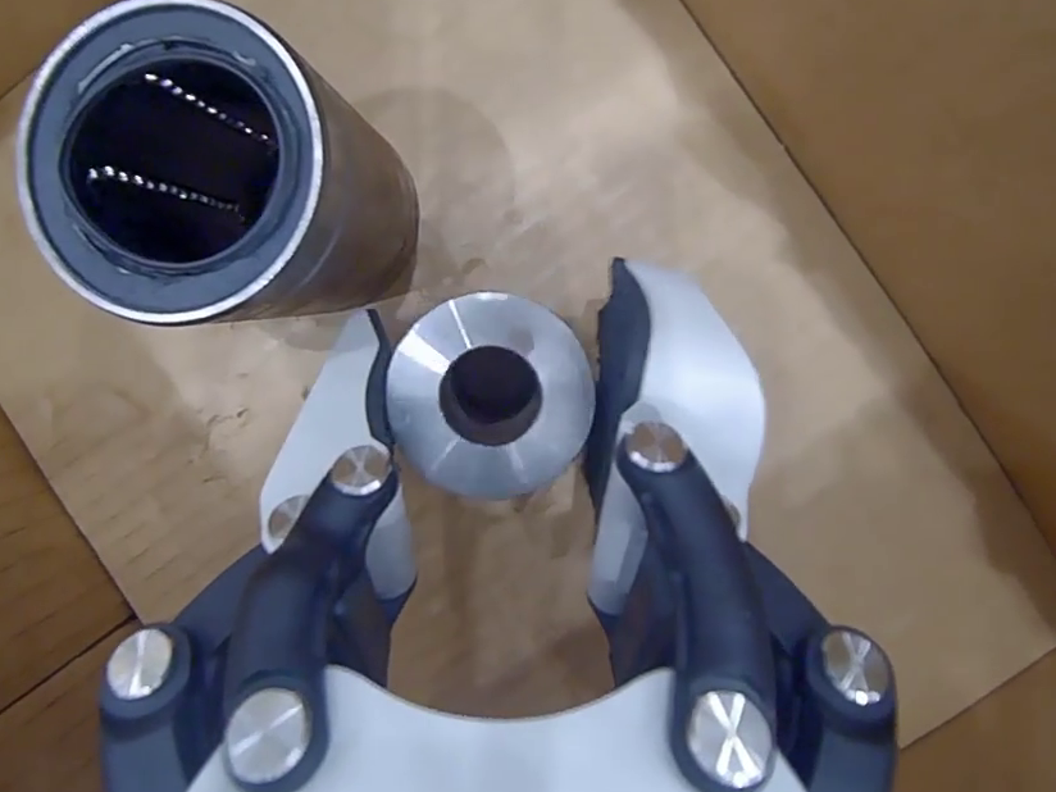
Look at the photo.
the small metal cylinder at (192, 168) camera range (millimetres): 116
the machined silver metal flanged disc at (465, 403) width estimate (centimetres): 3.4
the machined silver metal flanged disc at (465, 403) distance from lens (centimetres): 10.4
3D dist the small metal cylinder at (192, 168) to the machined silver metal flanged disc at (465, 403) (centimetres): 6.9
